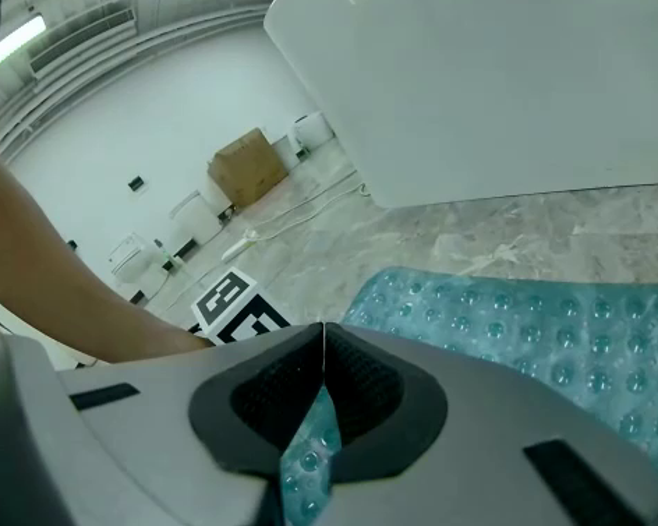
camera-to-spot at (272, 127) distance (feet): 9.3
camera range gap the spot at (213, 67) over the spot at (392, 124) (feet): 5.6
the spot at (431, 143) distance to camera (feet): 1.1
farther target (the spot at (303, 43), the spot at (144, 103)): spot at (144, 103)
camera depth of the spot at (169, 261) (feet): 7.7
